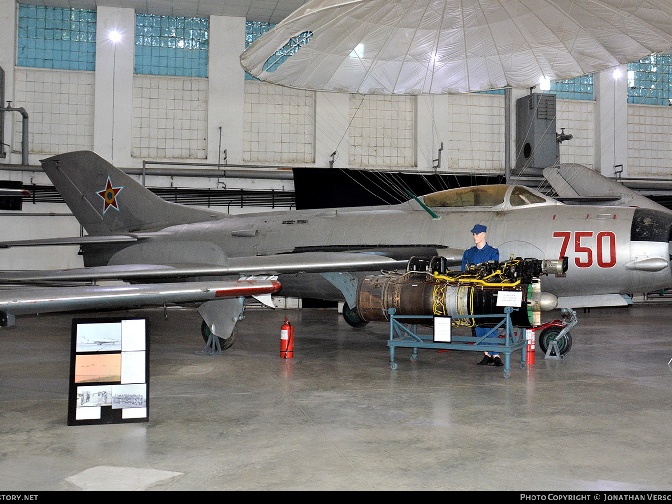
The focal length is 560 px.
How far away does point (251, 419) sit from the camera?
4.89m

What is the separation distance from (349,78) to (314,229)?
4628 mm

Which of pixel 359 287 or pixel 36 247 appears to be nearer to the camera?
pixel 359 287

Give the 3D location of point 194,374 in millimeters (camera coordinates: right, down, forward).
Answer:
(-1778, 1538, 7002)

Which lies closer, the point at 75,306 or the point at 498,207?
the point at 75,306

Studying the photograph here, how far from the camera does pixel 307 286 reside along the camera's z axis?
33.0ft

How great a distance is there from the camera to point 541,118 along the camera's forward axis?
1804 centimetres

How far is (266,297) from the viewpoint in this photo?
7.54 m

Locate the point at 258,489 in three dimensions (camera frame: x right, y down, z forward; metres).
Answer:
(-0.46, 1.40, 3.30)

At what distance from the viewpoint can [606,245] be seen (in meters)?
7.84

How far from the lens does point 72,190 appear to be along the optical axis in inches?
478

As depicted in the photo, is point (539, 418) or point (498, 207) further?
point (498, 207)

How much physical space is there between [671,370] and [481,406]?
3.56 metres

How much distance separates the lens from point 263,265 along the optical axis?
806 cm

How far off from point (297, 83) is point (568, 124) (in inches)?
463

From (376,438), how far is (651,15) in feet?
31.9

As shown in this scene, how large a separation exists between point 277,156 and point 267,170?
0.80m

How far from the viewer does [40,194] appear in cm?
1653

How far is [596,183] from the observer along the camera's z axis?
48.6 ft

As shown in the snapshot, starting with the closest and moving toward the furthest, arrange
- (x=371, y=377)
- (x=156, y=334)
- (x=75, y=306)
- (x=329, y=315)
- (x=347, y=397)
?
(x=75, y=306) → (x=347, y=397) → (x=371, y=377) → (x=156, y=334) → (x=329, y=315)

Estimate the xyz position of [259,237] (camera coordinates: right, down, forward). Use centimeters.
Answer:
(-144, -28, 1052)

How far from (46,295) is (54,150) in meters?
14.5

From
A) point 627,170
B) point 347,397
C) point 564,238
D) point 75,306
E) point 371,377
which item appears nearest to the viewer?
point 75,306
